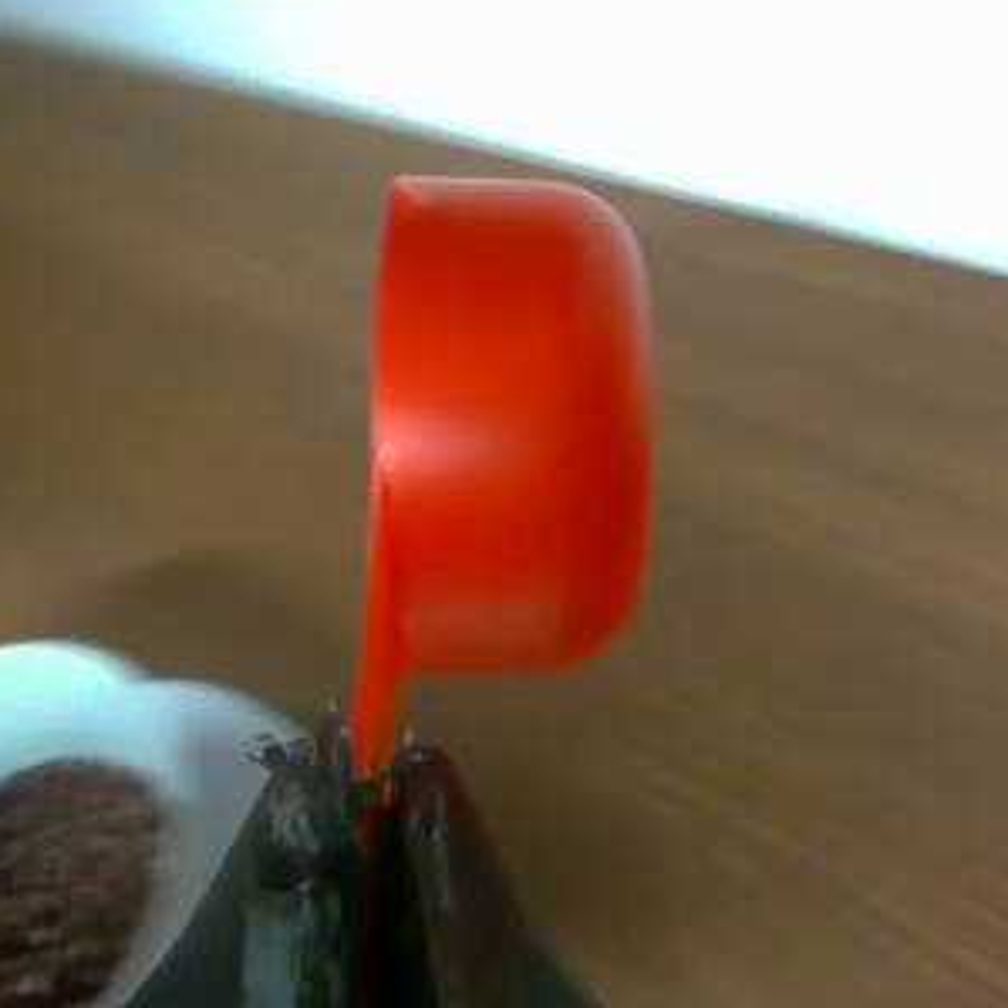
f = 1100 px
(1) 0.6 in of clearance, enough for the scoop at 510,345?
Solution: no
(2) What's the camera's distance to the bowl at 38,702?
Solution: approximately 12.2 in
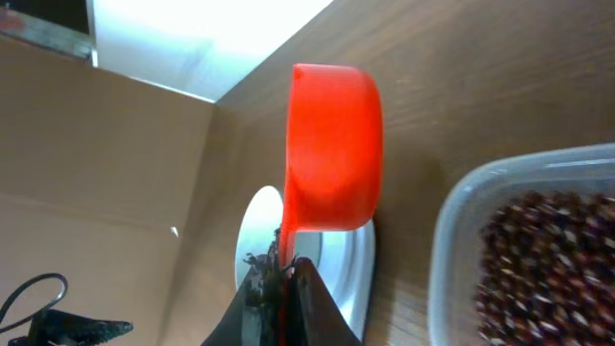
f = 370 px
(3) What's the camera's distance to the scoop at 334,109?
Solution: approximately 4.2 in
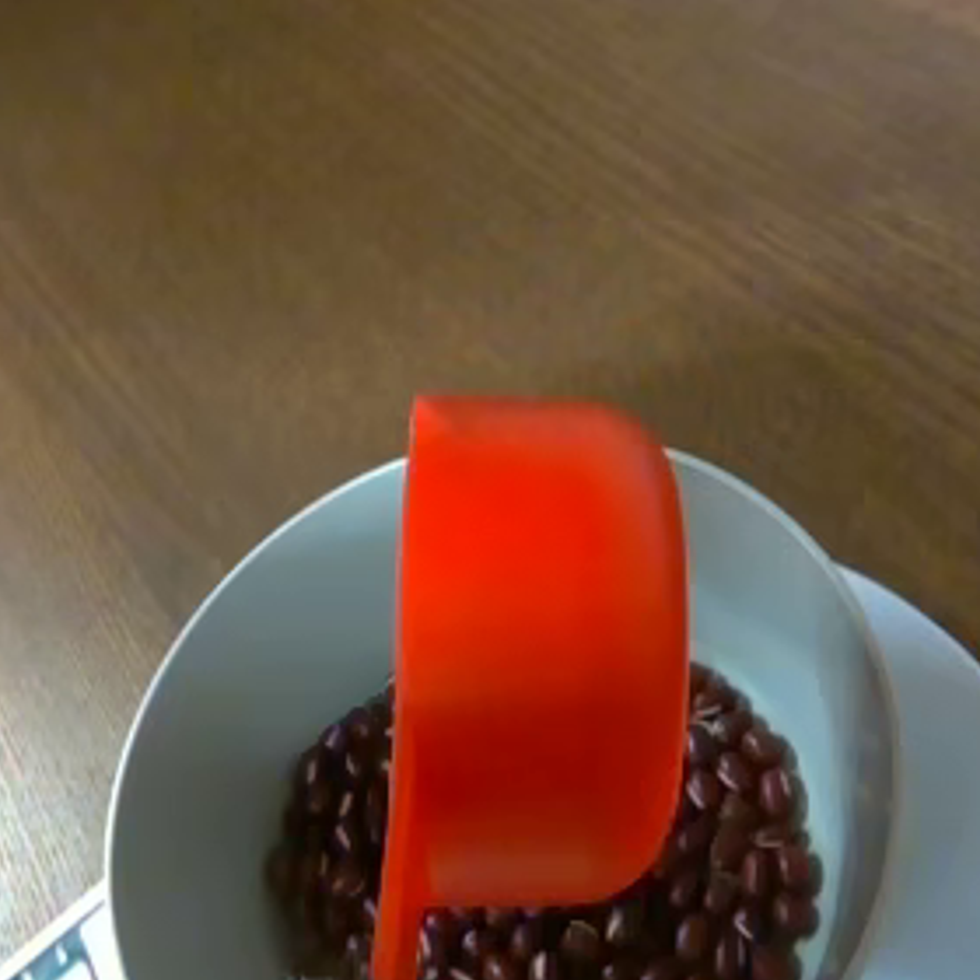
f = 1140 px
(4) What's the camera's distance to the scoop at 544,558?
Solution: approximately 4.1 in
